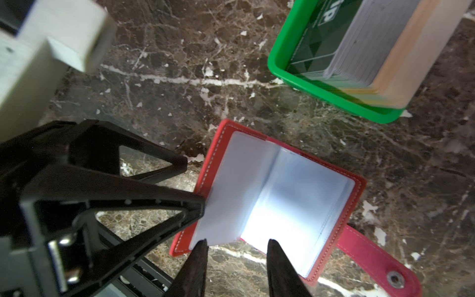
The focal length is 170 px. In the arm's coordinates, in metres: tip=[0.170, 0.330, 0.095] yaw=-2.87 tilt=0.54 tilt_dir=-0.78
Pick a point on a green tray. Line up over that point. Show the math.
Green tray: at (383, 115)
Where the gripper would land: (255, 208)
Offset right in the image ≈ 0.090 m
Offset up in the image ≈ 0.075 m
Image right, in the arm's axes = (cos(yaw), sin(yaw)) = (cos(-2.87), sin(-2.87)) = (-0.963, -0.268)
Image up, in the arm's axes = (-sin(yaw), cos(yaw)) = (0.268, -0.963)
Move = offset right * image right + offset up * image up = 0.090 * (-0.963, -0.268) + 0.075 * (0.268, -0.963) = (-0.067, -0.096) m
Target = tip + move = (0.170, 0.330) + (-0.067, -0.096) = (0.103, 0.234) m
Length of the move = sqrt((-0.067)^2 + (-0.096)^2) = 0.117 m
Lined up before the move (within 0.02 m)? 0.117 >= 0.02, so no
